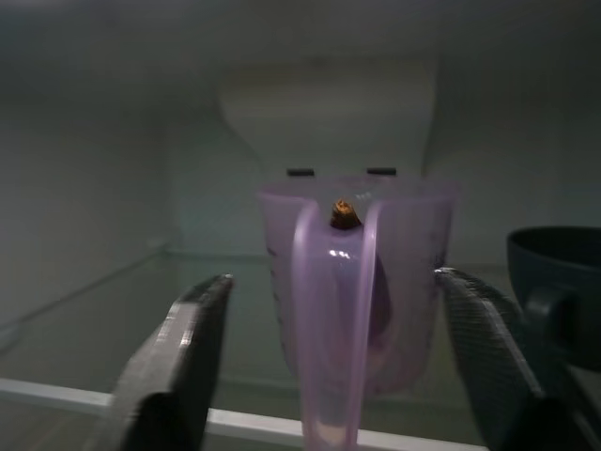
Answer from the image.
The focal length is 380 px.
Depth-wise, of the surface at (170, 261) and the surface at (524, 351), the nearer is the surface at (524, 351).
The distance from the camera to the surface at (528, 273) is 8.3 in.
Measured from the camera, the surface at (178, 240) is 18.7 in away.
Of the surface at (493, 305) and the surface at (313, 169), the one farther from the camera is the surface at (313, 169).
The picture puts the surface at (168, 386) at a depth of 2.6 in.
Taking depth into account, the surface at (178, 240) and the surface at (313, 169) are 7.7 in apart.
